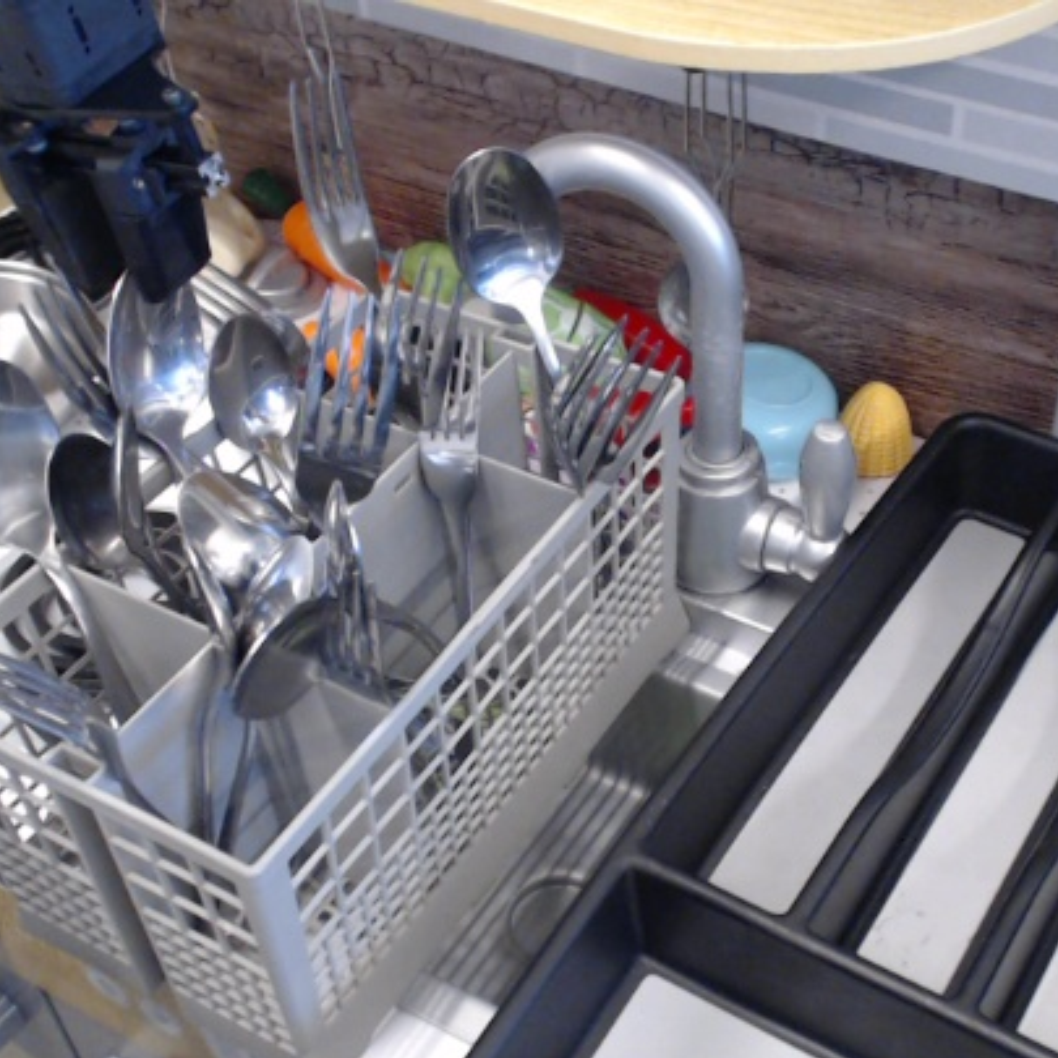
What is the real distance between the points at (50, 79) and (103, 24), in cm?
2.4
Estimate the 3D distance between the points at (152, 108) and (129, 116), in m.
0.008
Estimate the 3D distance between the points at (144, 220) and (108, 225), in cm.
5.5
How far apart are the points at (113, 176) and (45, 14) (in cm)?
4.6
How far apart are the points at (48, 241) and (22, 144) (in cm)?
3.1
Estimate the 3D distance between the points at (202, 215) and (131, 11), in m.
0.06
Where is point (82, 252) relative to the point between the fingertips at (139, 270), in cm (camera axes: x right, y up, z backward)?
-1.8, 0.6, 0.2
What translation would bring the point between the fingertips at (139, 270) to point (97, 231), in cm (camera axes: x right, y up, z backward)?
-1.4, 1.3, -0.2
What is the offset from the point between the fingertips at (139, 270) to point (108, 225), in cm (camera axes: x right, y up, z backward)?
-1.2, 1.6, -0.5
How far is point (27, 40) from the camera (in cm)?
45.2
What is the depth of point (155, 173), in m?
0.48
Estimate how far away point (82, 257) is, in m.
0.52
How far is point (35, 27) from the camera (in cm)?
44.9
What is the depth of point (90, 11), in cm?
46.3
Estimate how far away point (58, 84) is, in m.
0.46
